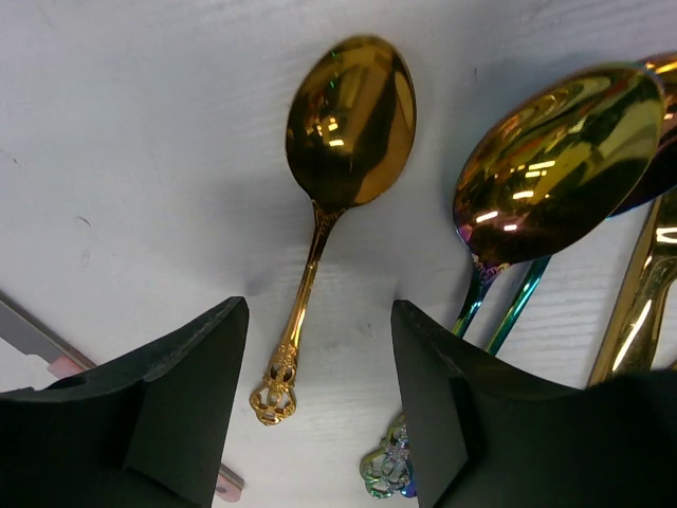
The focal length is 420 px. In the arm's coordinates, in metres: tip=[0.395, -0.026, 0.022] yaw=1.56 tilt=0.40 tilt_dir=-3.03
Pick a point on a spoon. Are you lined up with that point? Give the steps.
Spoon: pixel (351, 124)
Going straight down, the gripper lands at: (320, 302)
Offset right in the picture ≈ 0.011 m
Offset up in the picture ≈ 0.066 m
Picture right, in the arm's axes = (cos(yaw), sin(yaw)) = (cos(1.56), sin(1.56)) = (0.011, 1.000)
Picture up, in the arm's axes = (-sin(yaw), cos(yaw)) = (-1.000, 0.011)
Move = offset right · picture right + offset up · picture up = 0.011 · (0.011, 1.000) + 0.066 · (-1.000, 0.011) = (-0.066, 0.012) m
Goal = tip + move = (0.395, -0.026) + (-0.066, 0.012) = (0.329, -0.014) m
Length of the move = √((-0.066)² + 0.012²) = 0.067 m
Lined up (within 0.02 m)? 0.067 ≥ 0.02, so no
